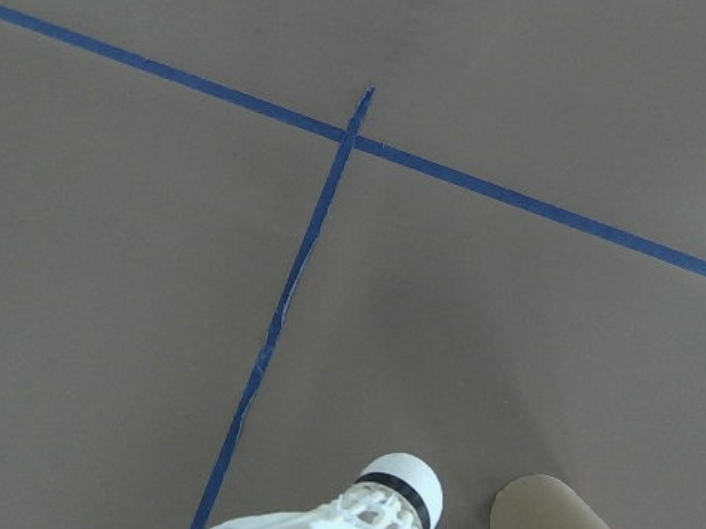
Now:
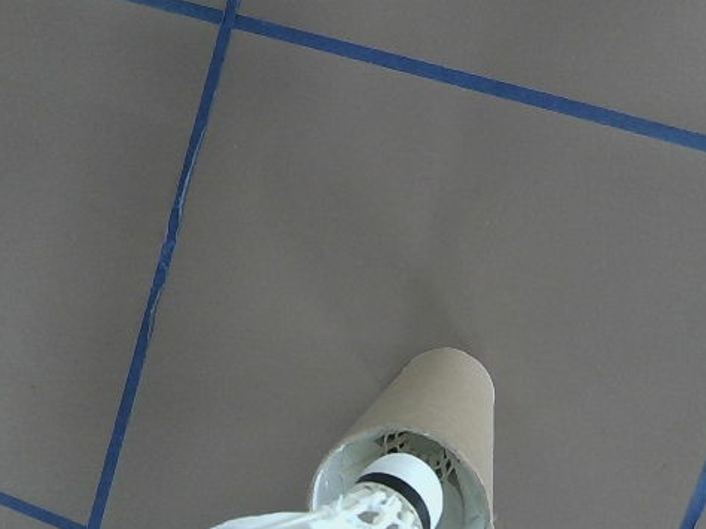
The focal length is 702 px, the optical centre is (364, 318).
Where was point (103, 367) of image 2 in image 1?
[182, 468]
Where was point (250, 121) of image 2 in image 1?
[362, 237]
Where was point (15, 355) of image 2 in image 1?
[85, 449]
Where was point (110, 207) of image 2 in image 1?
[208, 307]
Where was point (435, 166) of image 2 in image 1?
[542, 298]
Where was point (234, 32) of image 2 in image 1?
[354, 151]
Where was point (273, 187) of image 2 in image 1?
[379, 303]
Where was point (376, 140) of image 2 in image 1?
[486, 269]
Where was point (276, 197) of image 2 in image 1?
[382, 313]
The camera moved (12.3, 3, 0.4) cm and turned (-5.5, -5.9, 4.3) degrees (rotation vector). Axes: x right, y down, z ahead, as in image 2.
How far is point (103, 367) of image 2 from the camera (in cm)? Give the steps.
Match in image 1: (182, 468)
Lens distortion: small
Without the rotation = (182, 468) rotated by (5.5, 5.9, -4.3) degrees = (268, 406)
Shift in x = 268 - 103 = 165 px
Pixels from centre = 268 - 364 = -96 px
Depth = (focal length · move right - pixels from centre · move ahead) / shift = (702 · 12.3 - (-96) · 0.4) / 165 = (8634.6 - (-38.4)) / 165 = 8673 / 165 = 52.6 cm
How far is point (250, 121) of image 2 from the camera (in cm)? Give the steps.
Match in image 1: (362, 237)
Lens distortion: small
Without the rotation = (362, 237) rotated by (5.5, 5.9, -4.3) degrees = (426, 165)
Shift in x = 426 - 250 = 176 px
Pixels from centre = 426 - 364 = 62 px
Depth = (focal length · move right - pixels from centre · move ahead) / shift = (702 · 12.3 - 62 · 0.4) / 176 = (8634.6 - 24.8) / 176 = 8609.8 / 176 = 48.9 cm
